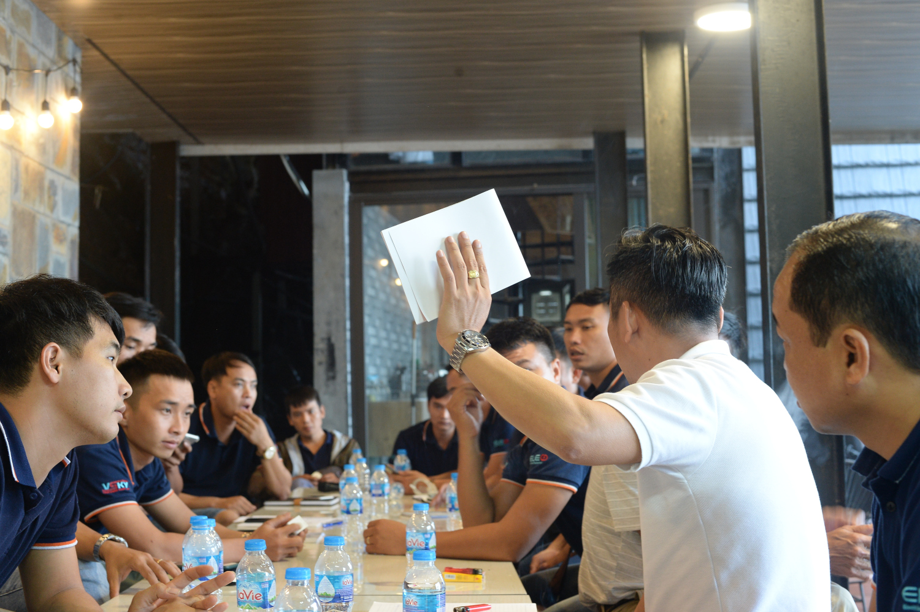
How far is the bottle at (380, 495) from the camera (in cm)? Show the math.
Endpoints: (379, 464), (379, 518)
Actual size ≈ 17.2 cm
Size in pixels = 518 − 464 = 54 px
Focal length ≈ 1280 px
Depth = focal length × actual size ÷ size in pixels = 1280 × 17.2 ÷ 54 = 407.7 cm
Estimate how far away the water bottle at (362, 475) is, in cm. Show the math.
Endpoints: (358, 457), (368, 496)
Actual size ≈ 14.1 cm
Size in pixels = √((368 − 358)² + (496 − 457)²) = 40 px
Depth = focal length × actual size ÷ size in pixels = 1280 × 14.1 ÷ 40 = 451.2 cm
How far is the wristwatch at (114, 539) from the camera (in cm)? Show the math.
Endpoints: (93, 560), (126, 541)
Actual size ≈ 7.3 cm
Size in pixels = √((126 − 93)² + (560 − 541)²) = 38 px
Depth = focal length × actual size ÷ size in pixels = 1280 × 7.3 ÷ 38 = 245.9 cm
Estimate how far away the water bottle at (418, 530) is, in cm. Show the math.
Endpoints: (427, 503), (407, 567)
Actual size ≈ 13.4 cm
Size in pixels = √((427 − 407)² + (567 − 503)²) = 67 px
Depth = focal length × actual size ÷ size in pixels = 1280 × 13.4 ÷ 67 = 256.0 cm
